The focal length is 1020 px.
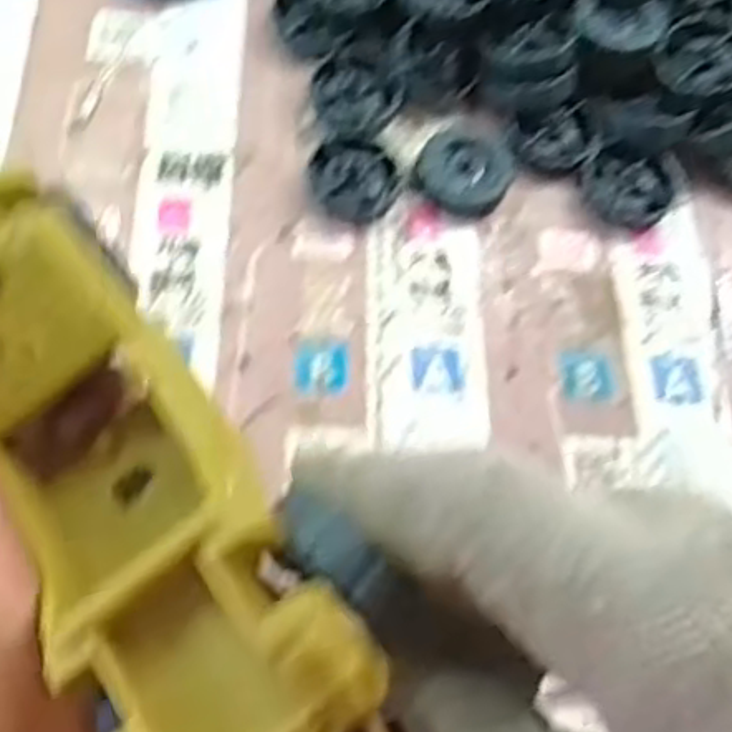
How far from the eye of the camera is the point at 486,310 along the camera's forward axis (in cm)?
41.4

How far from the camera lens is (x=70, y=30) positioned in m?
0.44

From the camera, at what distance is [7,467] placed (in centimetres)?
24.8

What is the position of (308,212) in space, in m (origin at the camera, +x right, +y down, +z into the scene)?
(-0.023, -0.063, 0.416)

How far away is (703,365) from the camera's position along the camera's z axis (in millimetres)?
418

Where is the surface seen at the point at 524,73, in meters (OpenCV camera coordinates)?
(0.066, -0.122, 0.424)

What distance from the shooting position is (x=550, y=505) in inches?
8.44

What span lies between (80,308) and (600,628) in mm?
133

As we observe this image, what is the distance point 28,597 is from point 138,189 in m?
0.23

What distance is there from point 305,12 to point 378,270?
0.12 metres

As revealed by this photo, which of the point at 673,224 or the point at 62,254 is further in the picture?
the point at 673,224

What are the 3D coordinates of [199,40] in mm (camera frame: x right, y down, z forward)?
(-75, -146, 445)

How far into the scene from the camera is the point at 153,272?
402 millimetres

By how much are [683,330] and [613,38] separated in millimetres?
125

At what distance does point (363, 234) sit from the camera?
0.42 meters

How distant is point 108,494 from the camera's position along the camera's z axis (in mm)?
256

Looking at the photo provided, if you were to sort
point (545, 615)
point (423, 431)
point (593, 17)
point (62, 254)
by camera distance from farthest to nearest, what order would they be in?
point (593, 17) > point (423, 431) > point (62, 254) > point (545, 615)

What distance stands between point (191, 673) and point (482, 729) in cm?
6.4

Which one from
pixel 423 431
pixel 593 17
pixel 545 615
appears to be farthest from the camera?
pixel 593 17

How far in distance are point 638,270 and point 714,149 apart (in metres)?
0.06

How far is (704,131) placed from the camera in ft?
1.45

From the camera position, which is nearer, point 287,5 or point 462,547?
point 462,547

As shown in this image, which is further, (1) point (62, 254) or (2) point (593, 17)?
(2) point (593, 17)
